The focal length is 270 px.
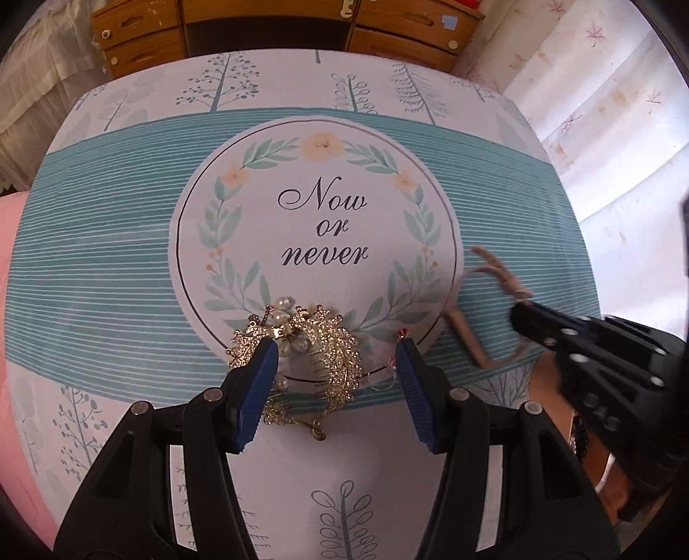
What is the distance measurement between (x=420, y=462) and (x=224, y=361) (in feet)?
0.459

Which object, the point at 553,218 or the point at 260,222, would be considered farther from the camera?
the point at 553,218

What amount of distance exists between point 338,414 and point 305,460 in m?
0.036

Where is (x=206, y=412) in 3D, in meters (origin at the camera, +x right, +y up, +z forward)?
(-0.041, -0.044, 0.066)

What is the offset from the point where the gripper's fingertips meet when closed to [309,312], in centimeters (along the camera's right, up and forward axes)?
(-1.6, 1.1, 2.1)

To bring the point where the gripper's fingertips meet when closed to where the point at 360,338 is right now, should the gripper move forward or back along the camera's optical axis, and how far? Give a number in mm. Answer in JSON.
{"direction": "forward", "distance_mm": 22}

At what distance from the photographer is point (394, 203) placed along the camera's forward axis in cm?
18.3

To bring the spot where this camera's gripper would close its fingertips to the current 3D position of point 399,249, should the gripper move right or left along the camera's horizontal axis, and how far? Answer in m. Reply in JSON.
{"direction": "right", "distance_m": 0.041}

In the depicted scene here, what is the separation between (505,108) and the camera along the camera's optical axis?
0.281m

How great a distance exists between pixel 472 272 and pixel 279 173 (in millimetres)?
158

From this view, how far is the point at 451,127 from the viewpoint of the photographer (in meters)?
0.229

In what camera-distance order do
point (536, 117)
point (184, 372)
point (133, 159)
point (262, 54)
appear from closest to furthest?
point (184, 372) < point (133, 159) < point (262, 54) < point (536, 117)

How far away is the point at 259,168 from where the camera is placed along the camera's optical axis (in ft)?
0.569

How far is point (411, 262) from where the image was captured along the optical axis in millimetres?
172

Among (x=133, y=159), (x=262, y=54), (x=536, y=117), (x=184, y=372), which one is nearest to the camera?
(x=184, y=372)

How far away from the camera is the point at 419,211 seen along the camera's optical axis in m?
0.186

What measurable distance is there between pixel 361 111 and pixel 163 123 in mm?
183

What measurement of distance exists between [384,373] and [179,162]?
0.683ft

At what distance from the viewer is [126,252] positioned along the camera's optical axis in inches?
5.47

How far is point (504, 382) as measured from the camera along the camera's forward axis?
6.27 inches

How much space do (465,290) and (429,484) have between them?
0.143 m

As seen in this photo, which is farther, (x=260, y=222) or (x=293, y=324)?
(x=260, y=222)

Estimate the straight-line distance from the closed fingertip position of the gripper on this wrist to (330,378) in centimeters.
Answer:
2.2

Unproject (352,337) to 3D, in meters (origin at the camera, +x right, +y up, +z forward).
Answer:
(0.008, -0.035, 0.137)

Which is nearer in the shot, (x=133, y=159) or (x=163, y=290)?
(x=163, y=290)

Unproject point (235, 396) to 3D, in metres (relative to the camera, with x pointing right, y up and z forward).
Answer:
(-0.034, -0.041, 0.076)

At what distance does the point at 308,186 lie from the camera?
17.6 cm
